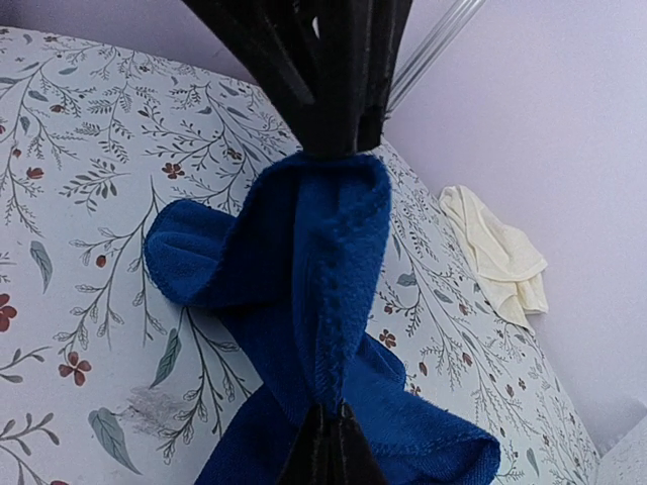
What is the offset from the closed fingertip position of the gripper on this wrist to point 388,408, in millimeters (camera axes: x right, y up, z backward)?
(21, -7, -17)

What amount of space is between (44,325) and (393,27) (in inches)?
7.16

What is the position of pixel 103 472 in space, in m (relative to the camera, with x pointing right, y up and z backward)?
(-0.088, -0.092, -0.095)

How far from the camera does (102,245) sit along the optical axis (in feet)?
0.54

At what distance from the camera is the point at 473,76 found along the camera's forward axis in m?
0.55

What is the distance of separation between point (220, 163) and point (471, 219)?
0.39 meters

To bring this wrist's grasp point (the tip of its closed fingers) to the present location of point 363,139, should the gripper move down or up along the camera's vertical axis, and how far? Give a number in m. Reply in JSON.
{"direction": "up", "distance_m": 0.083}

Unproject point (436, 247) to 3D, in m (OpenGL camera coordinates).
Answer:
(0.144, -0.009, -0.430)

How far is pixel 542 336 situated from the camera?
1.461 ft

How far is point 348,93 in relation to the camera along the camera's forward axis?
83 millimetres

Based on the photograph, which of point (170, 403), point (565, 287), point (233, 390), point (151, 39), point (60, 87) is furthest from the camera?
point (565, 287)

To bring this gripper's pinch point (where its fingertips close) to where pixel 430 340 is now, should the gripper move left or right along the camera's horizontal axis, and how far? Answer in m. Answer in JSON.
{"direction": "right", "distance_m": 0.091}

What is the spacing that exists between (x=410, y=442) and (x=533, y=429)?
289mm

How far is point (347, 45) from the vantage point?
7.6cm

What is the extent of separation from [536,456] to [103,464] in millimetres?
360

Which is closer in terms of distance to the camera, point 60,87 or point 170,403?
point 170,403

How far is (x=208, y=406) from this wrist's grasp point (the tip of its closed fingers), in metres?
0.08

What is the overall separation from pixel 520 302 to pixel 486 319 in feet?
0.34

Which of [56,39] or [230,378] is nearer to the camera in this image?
[230,378]

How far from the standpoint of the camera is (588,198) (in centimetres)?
40.8

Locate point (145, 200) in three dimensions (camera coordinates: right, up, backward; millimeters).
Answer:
(-118, 26, -205)

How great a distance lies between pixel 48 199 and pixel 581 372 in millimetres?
641

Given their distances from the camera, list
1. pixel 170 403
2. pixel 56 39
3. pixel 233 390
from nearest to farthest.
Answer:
1. pixel 170 403
2. pixel 233 390
3. pixel 56 39

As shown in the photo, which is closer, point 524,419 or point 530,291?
point 524,419

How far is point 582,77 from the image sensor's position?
0.40 meters

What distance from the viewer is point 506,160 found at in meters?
0.51

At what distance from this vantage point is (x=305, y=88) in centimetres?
9.1
